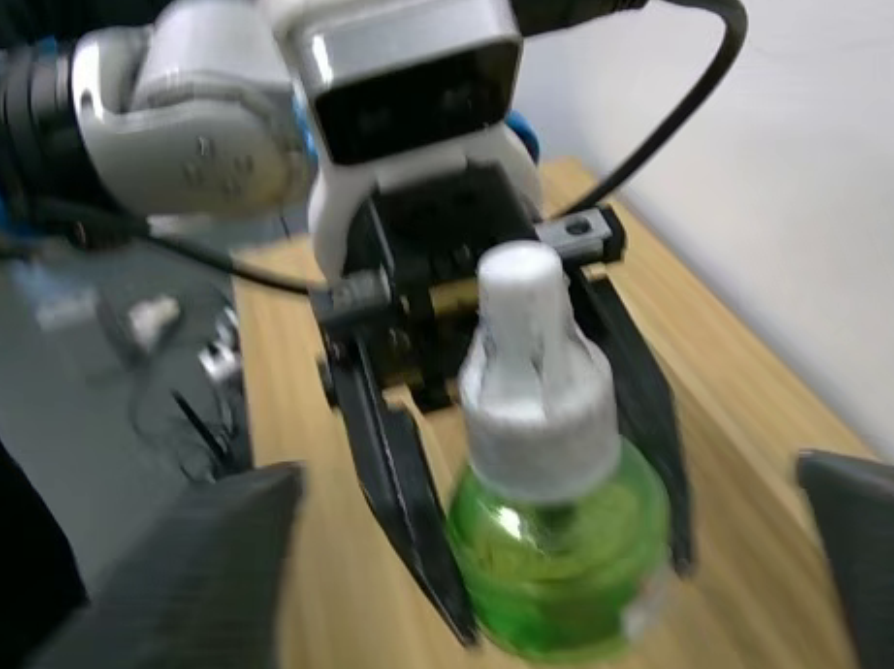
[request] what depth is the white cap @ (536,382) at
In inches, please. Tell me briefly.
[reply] From the viewpoint of this photo, the white cap @ (536,382) is 5 inches away.
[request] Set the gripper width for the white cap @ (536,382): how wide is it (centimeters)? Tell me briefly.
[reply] The white cap @ (536,382) is roughly 3 centimeters across.
